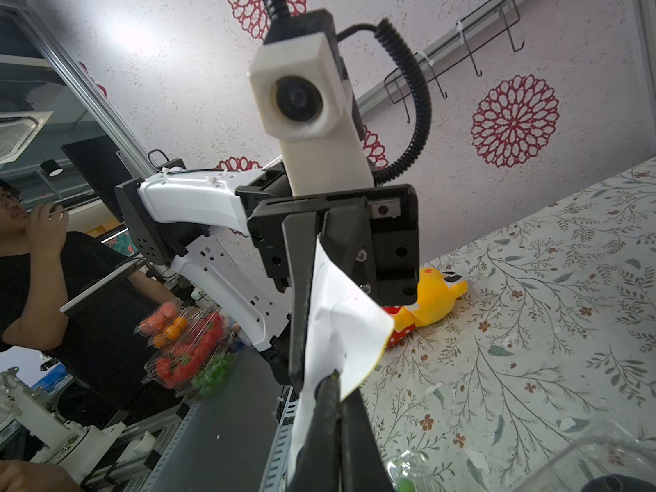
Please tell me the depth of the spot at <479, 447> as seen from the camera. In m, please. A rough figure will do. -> 0.31m
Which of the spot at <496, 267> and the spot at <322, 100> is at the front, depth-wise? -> the spot at <322, 100>
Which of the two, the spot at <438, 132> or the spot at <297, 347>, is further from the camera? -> the spot at <438, 132>
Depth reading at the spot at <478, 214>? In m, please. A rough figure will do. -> 0.66m
